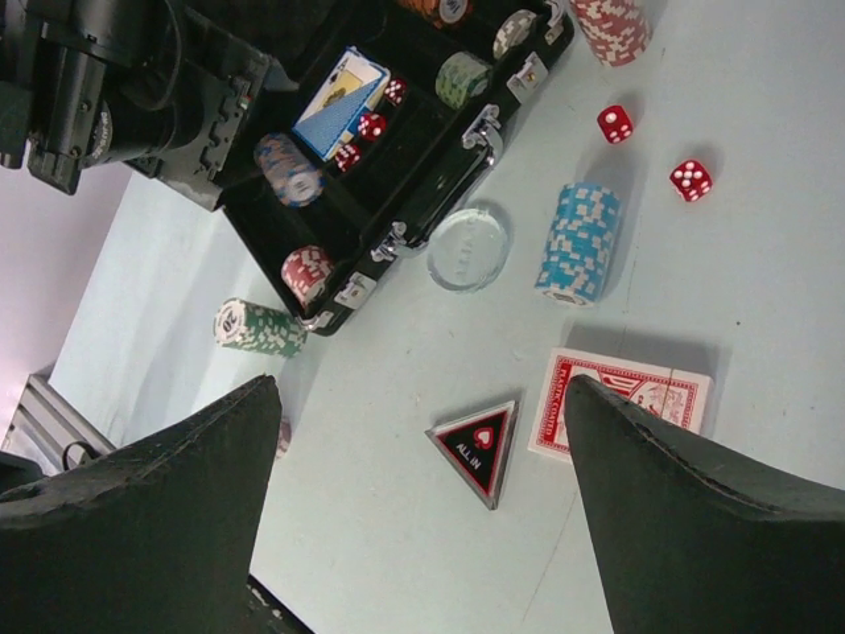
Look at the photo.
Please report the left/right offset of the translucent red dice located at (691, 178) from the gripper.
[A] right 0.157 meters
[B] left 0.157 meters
[A] right 0.157 meters
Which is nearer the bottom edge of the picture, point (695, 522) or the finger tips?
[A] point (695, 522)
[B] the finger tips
[A] point (695, 522)
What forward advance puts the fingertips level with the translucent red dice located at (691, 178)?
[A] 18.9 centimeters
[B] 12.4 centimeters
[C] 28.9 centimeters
[A] 18.9 centimeters
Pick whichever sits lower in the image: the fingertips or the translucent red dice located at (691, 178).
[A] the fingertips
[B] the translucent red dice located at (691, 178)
[A] the fingertips
